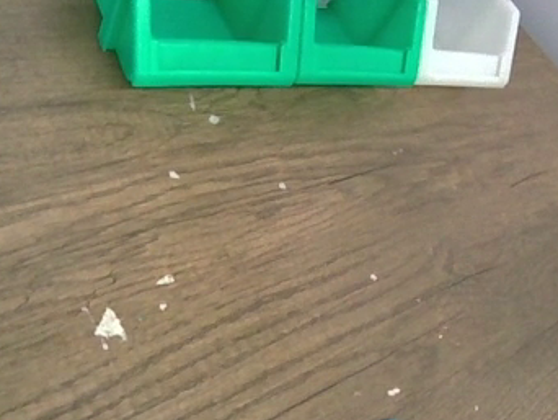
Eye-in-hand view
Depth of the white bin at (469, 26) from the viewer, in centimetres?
61

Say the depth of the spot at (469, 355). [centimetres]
42

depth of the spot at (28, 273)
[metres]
0.32

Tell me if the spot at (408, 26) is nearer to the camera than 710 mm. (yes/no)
Yes

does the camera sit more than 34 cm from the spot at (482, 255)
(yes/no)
Yes

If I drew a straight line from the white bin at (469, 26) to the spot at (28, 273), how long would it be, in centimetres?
46

